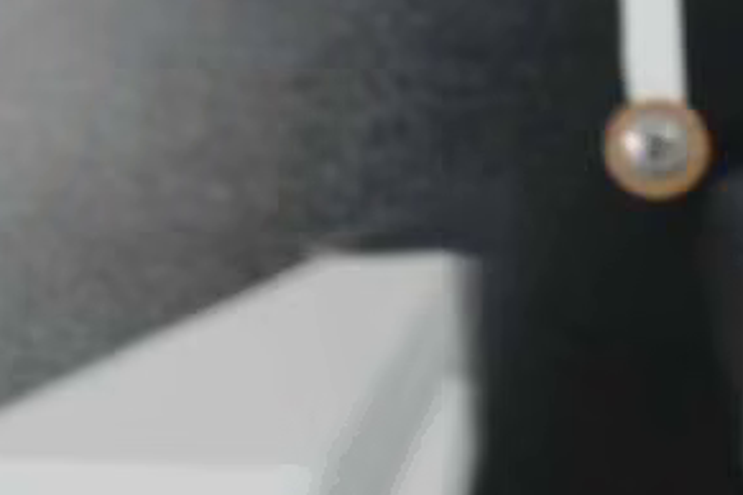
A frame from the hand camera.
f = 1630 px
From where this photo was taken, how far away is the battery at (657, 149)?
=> roughly 0.231 metres
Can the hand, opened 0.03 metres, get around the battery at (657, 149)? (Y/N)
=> Y
